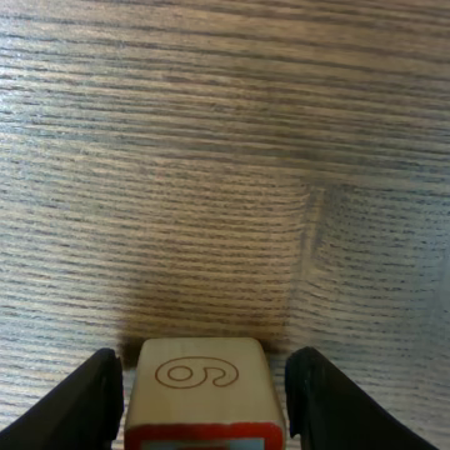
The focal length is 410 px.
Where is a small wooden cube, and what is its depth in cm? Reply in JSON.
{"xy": [203, 401], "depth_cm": 8.1}
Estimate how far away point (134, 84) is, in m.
0.089
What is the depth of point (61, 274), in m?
0.099
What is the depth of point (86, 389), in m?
0.072
